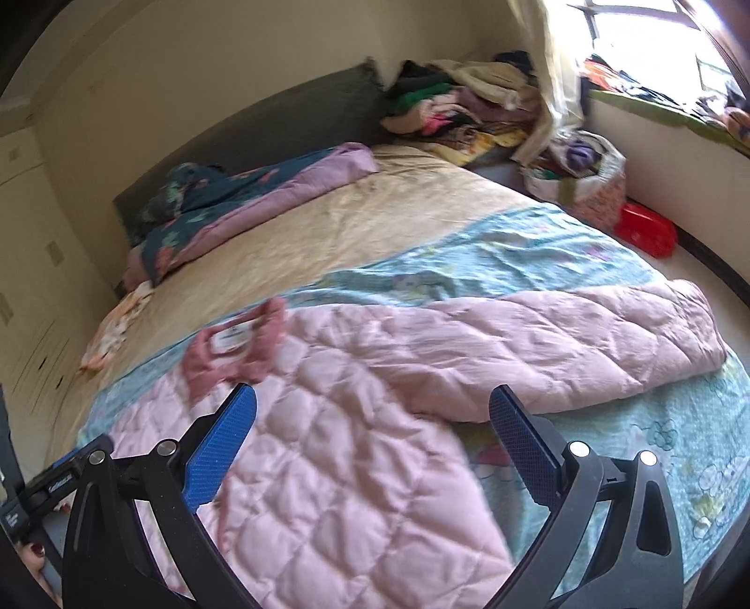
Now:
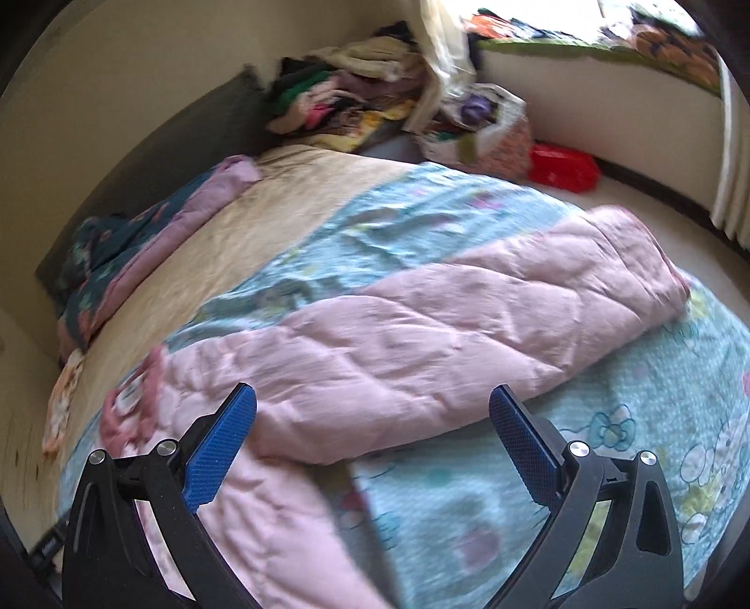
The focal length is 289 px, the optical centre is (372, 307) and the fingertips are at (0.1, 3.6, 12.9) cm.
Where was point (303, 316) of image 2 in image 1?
[457, 306]
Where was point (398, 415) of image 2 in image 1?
[544, 390]
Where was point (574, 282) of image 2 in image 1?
[655, 329]
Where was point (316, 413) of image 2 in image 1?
[483, 379]
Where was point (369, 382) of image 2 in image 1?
[521, 364]
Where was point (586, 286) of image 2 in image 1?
[662, 333]
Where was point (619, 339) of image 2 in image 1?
[676, 374]
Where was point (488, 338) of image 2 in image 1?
[599, 352]
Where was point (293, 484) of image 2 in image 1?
[444, 436]
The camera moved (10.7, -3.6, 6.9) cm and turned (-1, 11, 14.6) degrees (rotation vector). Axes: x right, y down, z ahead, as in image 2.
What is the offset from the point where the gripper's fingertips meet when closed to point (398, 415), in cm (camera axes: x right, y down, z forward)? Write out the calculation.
Match in image 1: (544, 390)
Lens distortion: too large to triangulate
Estimated depth ≈ 18.0 cm
Right of the camera ≈ 1.7 cm
Down from the camera ≈ 7.1 cm
From the fingertips = (right, down, depth) - fingertips = (1.7, 7.1, 18.0) - (0.1, 3.6, 12.9) = (1.6, 3.5, 5.1) cm
Between the fingers? no
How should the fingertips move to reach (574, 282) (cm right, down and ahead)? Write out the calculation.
Match in image 1: (655, 329)
Lens distortion: too large to triangulate
Estimated depth ≈ 19.6 cm
Right of the camera ≈ 16.7 cm
Down from the camera ≈ -2.1 cm
From the fingertips = (right, down, depth) - fingertips = (16.7, -2.1, 19.6) - (0.1, 3.6, 12.9) = (16.6, -5.7, 6.7) cm
Between the fingers? no
